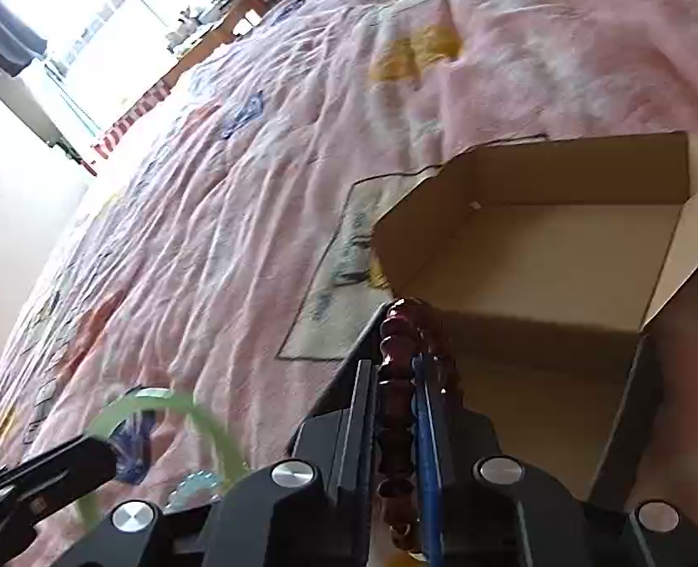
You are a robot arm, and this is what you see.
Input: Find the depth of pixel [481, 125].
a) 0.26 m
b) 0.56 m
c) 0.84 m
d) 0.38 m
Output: d
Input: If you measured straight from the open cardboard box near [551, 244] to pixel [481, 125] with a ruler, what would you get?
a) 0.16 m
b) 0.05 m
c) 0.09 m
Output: a
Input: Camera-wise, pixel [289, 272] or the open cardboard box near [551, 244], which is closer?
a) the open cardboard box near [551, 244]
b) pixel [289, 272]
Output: a
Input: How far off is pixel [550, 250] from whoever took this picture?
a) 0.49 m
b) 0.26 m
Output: b
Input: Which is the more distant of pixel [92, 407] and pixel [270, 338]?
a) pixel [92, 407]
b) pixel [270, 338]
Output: a
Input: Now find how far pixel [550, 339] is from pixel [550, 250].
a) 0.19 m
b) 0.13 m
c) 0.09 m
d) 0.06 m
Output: d
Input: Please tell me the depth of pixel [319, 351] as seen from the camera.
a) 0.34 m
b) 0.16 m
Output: a
